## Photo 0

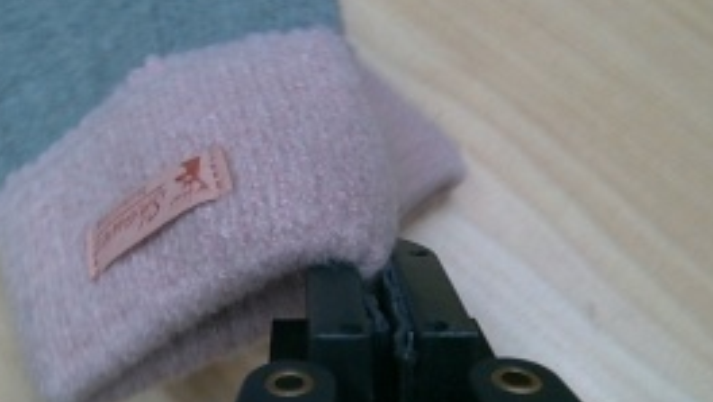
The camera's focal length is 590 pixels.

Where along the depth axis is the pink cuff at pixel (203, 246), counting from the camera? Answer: 92mm
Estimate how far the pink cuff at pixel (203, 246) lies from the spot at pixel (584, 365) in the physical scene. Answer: 122mm
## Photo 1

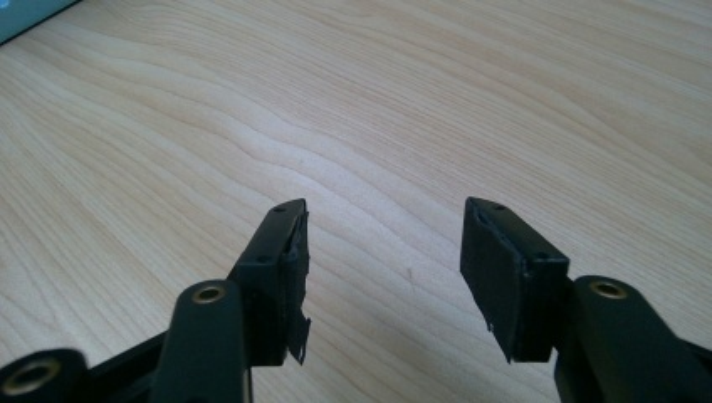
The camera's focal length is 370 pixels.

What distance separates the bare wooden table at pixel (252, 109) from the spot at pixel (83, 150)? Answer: 89mm
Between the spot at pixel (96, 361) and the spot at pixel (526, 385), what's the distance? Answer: 160mm
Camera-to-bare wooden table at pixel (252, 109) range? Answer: 200mm
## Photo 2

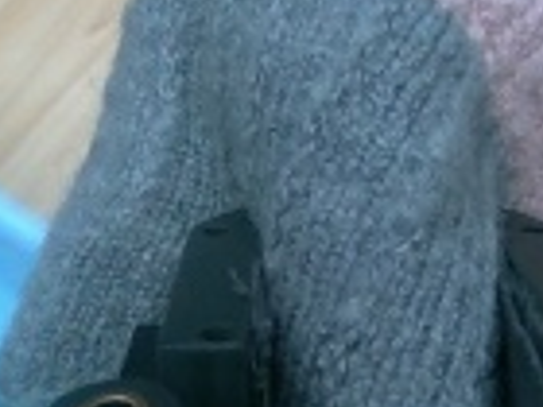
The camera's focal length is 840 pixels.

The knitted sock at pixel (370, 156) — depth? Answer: 91mm
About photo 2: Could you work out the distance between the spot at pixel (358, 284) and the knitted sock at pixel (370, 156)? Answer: 14mm
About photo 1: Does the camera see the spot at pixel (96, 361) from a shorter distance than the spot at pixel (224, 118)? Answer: yes
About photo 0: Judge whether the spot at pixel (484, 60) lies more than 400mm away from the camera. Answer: no
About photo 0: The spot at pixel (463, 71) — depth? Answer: 204mm
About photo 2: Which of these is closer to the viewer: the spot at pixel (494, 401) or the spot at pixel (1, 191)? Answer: the spot at pixel (494, 401)
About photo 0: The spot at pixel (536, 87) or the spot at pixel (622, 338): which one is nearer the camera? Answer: the spot at pixel (622, 338)
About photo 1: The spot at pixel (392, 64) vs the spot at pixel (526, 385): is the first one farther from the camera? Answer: yes
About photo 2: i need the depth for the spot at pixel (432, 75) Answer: 94mm
